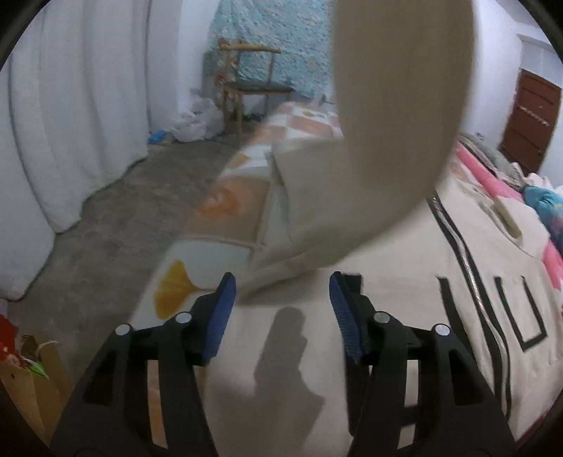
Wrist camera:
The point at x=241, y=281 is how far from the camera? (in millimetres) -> The depth is 145 millimetres.
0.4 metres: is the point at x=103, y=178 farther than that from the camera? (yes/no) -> yes
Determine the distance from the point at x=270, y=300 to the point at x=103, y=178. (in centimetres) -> My estimate is 125.1 centimetres.
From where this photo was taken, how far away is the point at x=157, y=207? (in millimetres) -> Close to 856 millimetres.
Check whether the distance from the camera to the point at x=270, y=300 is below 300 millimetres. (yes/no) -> yes
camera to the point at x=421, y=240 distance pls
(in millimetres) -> Looks like 202 millimetres.
